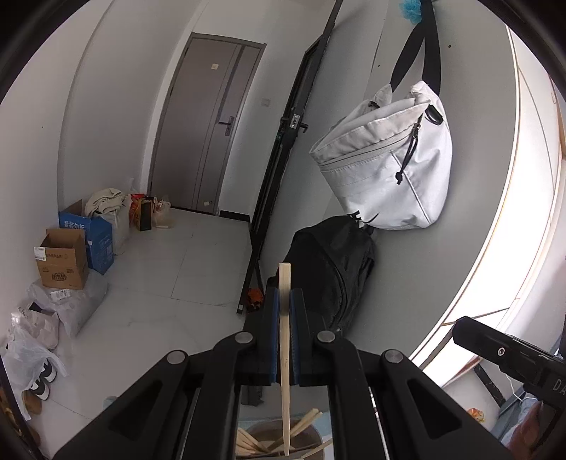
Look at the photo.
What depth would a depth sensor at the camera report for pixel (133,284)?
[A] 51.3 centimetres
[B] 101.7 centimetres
B
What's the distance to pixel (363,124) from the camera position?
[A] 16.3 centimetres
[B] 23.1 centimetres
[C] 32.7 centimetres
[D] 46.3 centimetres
B
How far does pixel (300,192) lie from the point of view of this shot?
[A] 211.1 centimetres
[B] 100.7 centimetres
B
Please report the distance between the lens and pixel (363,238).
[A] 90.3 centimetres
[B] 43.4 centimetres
B
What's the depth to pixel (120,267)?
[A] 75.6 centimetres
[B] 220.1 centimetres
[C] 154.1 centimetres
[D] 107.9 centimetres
D
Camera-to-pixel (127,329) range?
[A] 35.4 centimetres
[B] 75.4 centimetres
B
